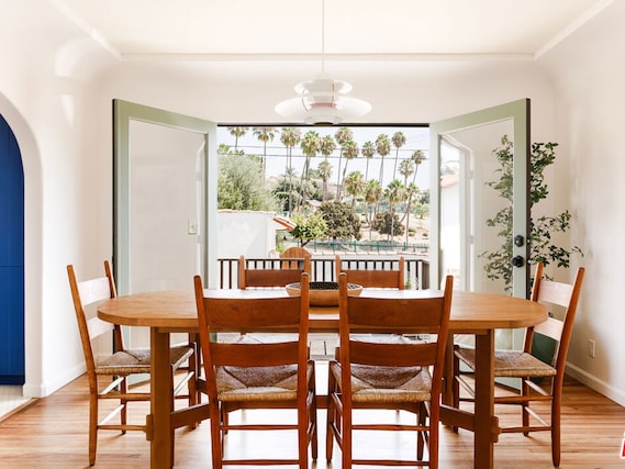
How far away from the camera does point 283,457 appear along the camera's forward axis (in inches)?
93.9

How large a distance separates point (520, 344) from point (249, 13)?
2.90 m

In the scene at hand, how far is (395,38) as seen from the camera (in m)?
3.40

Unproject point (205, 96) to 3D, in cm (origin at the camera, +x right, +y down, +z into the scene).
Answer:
(-92, -119, 410)

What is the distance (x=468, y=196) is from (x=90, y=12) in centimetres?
294

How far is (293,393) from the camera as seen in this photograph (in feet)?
6.29

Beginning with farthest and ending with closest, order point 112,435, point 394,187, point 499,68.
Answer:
1. point 394,187
2. point 499,68
3. point 112,435

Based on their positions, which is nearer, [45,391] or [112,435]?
[112,435]

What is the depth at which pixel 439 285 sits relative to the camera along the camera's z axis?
3.86 metres

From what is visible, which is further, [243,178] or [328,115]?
[243,178]

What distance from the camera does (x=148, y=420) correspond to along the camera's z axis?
2.11m

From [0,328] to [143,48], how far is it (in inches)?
91.4

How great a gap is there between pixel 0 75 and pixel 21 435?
6.79 feet

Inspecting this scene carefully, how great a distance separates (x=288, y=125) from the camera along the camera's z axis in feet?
13.2

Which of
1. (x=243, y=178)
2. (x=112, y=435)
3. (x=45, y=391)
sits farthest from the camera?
(x=243, y=178)

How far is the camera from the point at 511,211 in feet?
11.3

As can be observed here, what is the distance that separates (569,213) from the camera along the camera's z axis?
148 inches

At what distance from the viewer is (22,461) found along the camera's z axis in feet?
7.70

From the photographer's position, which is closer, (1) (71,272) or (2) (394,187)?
(1) (71,272)

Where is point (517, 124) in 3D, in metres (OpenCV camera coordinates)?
(1.42, -0.76, 3.26)

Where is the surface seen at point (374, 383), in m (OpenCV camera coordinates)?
(0.26, 0.63, 2.01)

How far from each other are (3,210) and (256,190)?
7993 millimetres

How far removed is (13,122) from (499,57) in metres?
3.50
